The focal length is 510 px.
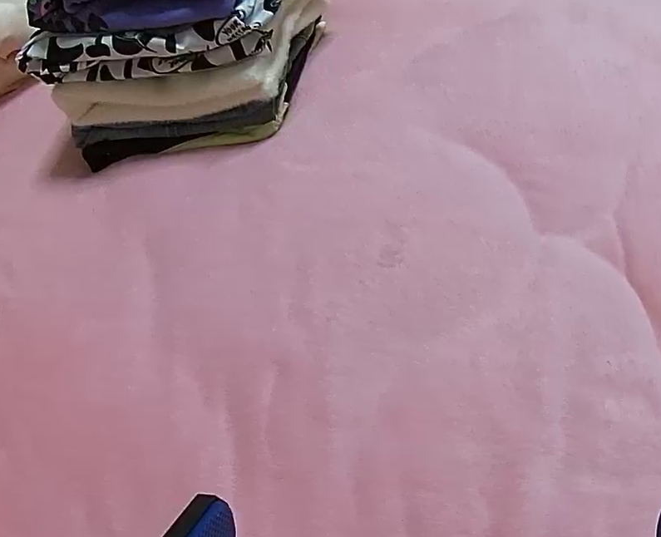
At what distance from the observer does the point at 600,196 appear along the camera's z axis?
0.43m

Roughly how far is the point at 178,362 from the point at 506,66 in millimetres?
490

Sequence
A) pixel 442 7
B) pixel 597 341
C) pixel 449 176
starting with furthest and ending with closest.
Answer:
pixel 442 7, pixel 449 176, pixel 597 341

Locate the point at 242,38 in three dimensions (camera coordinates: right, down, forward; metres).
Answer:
(-0.094, -0.226, 0.465)

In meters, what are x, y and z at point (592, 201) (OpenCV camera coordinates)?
(0.236, -0.069, 0.427)

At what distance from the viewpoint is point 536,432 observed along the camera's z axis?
1.062ft

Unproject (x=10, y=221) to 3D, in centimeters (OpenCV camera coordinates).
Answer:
(-40.5, -7.6, 55.3)

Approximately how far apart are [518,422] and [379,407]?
0.10 meters

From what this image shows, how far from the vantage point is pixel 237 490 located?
0.33m

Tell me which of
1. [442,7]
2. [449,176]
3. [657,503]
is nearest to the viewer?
[657,503]

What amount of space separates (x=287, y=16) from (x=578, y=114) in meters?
0.34

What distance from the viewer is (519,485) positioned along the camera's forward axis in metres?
0.31

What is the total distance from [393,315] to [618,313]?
18.2 cm

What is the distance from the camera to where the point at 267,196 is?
492mm

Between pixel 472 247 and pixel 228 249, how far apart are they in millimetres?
216

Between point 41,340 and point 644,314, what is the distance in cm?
54.6

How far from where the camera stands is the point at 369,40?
641 mm

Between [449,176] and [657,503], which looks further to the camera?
[449,176]

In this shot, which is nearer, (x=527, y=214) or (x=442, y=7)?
(x=527, y=214)

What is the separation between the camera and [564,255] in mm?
399

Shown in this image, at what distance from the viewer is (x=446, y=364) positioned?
0.36 m

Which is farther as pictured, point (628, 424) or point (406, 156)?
point (406, 156)

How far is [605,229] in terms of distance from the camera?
0.41 metres
